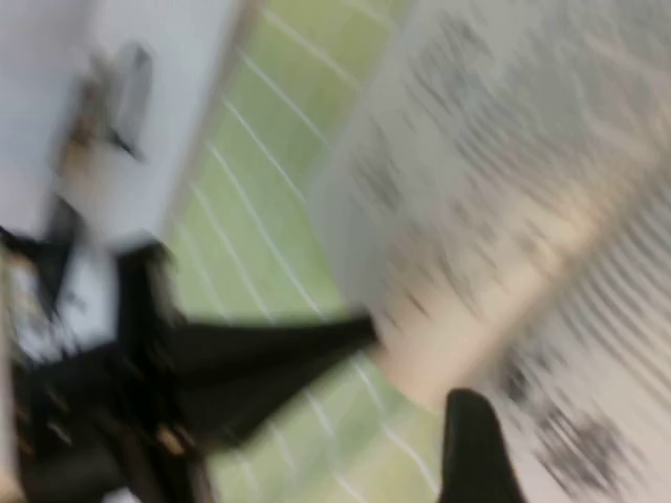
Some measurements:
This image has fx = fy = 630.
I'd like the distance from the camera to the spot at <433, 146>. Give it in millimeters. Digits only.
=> 277
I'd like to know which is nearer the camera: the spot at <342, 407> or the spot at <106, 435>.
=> spot at <106, 435>
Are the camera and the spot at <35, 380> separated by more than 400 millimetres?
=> No.
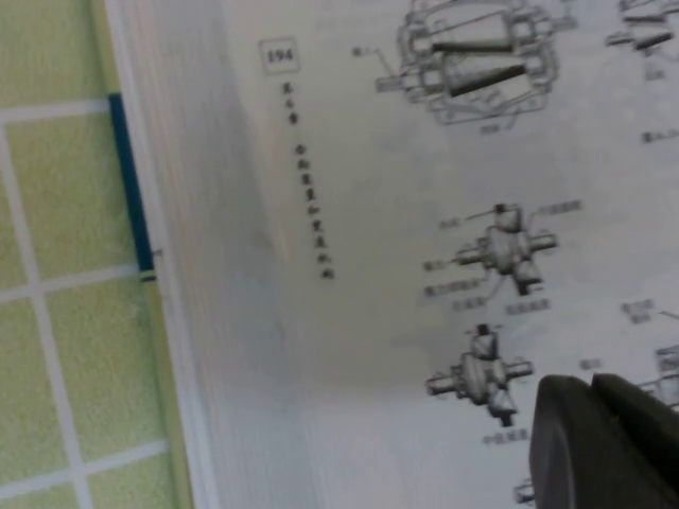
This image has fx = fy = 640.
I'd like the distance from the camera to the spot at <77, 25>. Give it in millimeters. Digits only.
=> 184
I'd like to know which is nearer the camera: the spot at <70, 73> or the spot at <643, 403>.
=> spot at <643, 403>
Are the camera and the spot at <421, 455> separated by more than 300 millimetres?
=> No.
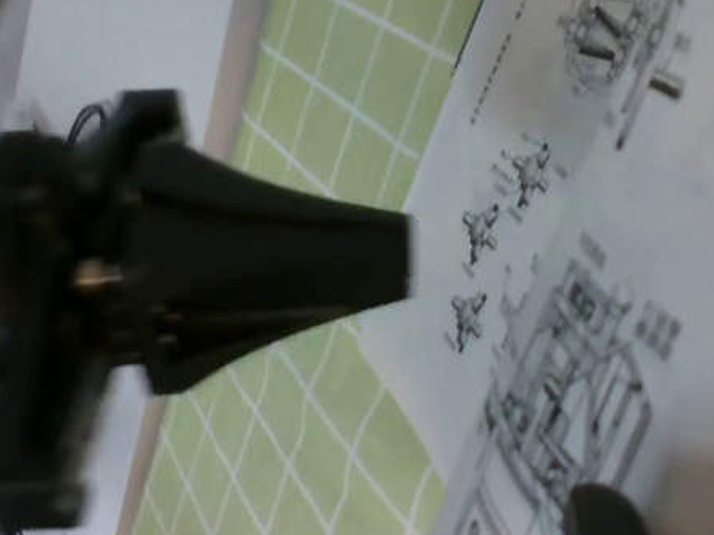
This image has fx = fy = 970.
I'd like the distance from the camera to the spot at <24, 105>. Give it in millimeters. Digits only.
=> 1044
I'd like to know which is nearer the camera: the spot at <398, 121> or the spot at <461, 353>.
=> spot at <461, 353>
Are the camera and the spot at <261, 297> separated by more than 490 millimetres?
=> No.
